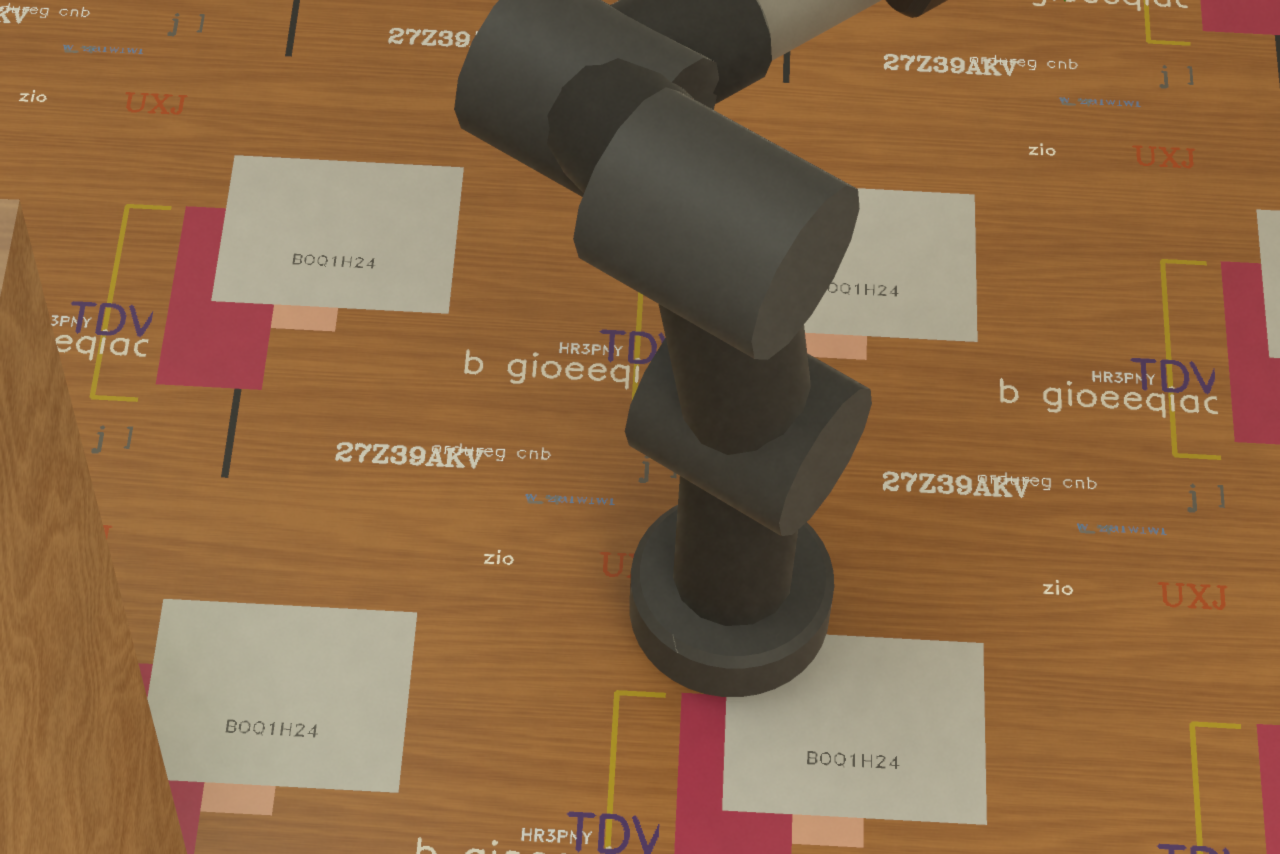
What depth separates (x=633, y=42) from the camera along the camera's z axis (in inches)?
42.16

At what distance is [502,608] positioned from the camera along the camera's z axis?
51.59 inches

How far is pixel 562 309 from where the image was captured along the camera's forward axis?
1.403 m

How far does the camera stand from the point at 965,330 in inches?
55.19

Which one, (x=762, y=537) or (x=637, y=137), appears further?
(x=762, y=537)

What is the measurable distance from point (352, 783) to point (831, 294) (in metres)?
0.347

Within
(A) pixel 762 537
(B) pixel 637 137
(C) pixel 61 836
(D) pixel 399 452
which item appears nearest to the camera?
(C) pixel 61 836

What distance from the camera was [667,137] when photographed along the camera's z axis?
3.258 ft

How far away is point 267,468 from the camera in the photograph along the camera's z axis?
1.349 m

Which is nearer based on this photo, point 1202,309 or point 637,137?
point 637,137

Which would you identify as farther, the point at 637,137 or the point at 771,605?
the point at 771,605

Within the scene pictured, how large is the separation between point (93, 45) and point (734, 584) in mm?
488

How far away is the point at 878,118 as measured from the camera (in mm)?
1473

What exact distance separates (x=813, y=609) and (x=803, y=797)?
0.083m

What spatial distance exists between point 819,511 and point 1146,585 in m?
0.155

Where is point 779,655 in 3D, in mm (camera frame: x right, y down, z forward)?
(61, 101, 1264)

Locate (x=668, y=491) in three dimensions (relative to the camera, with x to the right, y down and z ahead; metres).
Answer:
(0.013, 0.030, 1.347)

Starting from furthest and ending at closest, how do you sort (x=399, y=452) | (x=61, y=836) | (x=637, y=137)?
(x=399, y=452)
(x=637, y=137)
(x=61, y=836)

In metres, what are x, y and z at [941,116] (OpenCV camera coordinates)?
(0.155, -0.160, 1.475)

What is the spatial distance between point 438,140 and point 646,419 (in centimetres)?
34.8

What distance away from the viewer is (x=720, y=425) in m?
1.119

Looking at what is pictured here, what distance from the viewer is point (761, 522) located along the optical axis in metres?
1.164

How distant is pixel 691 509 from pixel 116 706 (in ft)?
1.426
